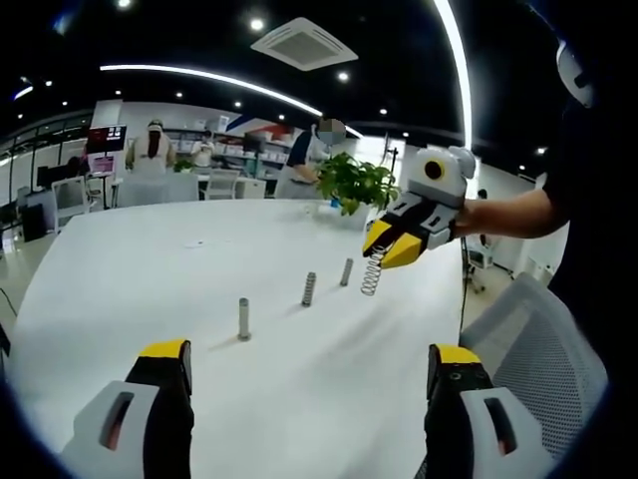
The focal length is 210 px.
| pixel x=357, y=289 depth | 41.0 cm. |
| the leafy plant @ x=355, y=181/pixel x=361, y=278 closer to camera | Pixel x=361, y=278. |
| larger camera distance pixel x=312, y=298 or pixel x=358, y=94 | Pixel x=358, y=94. |
